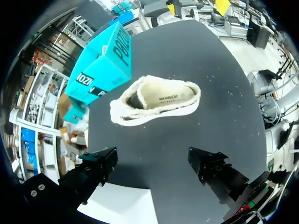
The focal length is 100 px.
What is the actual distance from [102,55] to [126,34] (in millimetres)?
354

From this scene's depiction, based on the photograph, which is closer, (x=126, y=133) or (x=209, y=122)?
(x=209, y=122)

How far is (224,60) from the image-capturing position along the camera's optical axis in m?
0.24

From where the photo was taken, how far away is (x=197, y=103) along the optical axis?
0.761 ft

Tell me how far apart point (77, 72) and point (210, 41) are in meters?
0.66

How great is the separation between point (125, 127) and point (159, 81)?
18.8 cm

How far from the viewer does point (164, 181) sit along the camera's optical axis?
0.23 meters

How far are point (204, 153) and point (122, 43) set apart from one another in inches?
18.63

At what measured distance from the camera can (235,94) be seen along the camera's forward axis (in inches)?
8.08

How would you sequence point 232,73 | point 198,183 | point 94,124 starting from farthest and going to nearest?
point 94,124 → point 232,73 → point 198,183

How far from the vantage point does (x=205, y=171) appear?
6.4 centimetres

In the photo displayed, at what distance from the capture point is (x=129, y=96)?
0.775ft

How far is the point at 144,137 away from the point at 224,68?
0.34 metres

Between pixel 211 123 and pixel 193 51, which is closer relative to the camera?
pixel 211 123

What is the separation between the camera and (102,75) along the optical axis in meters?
0.30

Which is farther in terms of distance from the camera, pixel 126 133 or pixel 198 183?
pixel 126 133

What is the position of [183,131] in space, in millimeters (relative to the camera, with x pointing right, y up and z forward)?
(81, -43, 243)

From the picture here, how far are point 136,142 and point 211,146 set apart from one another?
0.21m

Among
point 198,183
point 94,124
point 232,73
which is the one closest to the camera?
point 198,183

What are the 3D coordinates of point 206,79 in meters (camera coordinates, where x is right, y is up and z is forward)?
(0.161, 0.105, 0.250)

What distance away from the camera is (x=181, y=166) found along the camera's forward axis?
8.71 inches

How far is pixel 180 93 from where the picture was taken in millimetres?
244

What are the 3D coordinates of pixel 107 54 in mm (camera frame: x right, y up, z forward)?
(-134, 180, 232)
